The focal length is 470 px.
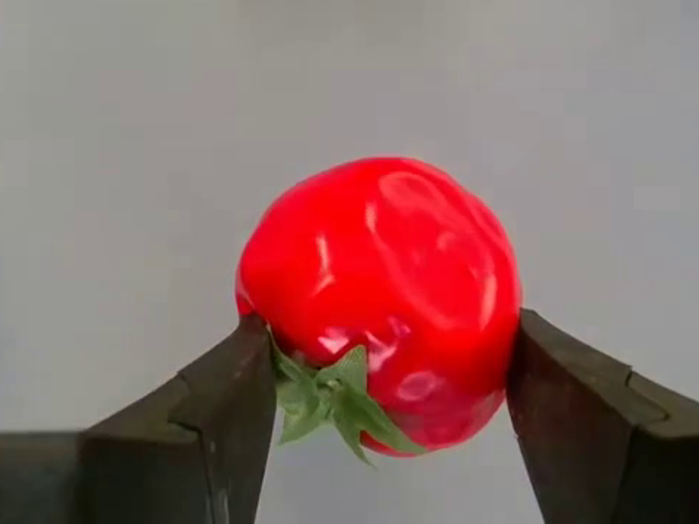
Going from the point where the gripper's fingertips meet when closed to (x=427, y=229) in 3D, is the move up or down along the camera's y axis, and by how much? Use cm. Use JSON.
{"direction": "up", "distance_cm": 2.5}

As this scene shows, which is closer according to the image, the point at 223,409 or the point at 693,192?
the point at 223,409

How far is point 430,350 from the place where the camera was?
0.287ft

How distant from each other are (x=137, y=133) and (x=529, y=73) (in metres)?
0.24

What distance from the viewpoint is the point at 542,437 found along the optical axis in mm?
79

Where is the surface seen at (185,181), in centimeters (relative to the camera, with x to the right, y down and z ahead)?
(-9.1, -4.5, 26.2)

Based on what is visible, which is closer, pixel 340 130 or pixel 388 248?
pixel 388 248

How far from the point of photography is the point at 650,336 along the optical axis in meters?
0.24

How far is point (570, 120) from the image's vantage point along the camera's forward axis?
0.931ft

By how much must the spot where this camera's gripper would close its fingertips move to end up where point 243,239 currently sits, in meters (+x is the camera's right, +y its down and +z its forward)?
(-0.062, -0.031, 0.141)

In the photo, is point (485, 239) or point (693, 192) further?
point (693, 192)

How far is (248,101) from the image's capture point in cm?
28.3

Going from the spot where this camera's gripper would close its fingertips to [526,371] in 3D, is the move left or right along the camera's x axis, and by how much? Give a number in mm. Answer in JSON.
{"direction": "right", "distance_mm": 24}

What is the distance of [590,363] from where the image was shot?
0.08 metres

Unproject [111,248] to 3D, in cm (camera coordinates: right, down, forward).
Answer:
(-12.6, -0.7, 24.7)

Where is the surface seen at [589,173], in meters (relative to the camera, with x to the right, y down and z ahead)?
(0.134, -0.049, 0.271)

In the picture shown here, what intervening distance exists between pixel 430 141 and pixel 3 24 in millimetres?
286

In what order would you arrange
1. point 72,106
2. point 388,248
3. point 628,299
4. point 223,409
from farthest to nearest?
point 72,106 > point 628,299 > point 388,248 > point 223,409

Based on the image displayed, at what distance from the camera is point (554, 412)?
2.96 inches

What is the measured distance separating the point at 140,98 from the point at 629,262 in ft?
0.95

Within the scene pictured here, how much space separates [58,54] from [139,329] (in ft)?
0.63

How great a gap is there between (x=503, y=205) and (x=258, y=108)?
0.15 meters

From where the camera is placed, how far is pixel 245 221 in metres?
0.25

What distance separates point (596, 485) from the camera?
0.218ft

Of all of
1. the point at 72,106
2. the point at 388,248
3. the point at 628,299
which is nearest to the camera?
the point at 388,248

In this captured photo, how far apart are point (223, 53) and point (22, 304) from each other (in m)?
0.19

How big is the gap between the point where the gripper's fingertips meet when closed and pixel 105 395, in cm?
17.1
